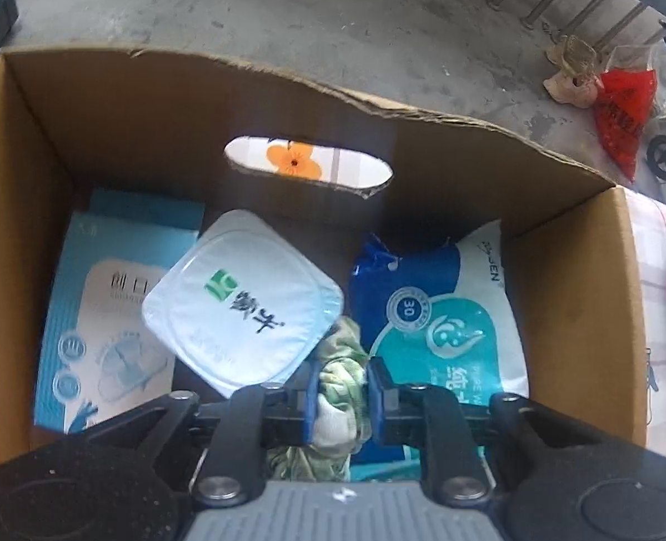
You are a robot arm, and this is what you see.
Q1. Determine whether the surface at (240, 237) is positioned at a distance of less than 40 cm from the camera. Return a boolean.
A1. True

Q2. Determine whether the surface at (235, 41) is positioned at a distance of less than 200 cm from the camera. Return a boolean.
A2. True

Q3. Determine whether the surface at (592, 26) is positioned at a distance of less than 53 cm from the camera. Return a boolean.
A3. False

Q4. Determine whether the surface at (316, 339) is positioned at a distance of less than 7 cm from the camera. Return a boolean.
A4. False

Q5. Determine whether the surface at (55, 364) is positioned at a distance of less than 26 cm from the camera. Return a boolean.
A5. True

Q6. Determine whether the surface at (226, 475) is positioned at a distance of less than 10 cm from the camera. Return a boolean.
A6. True

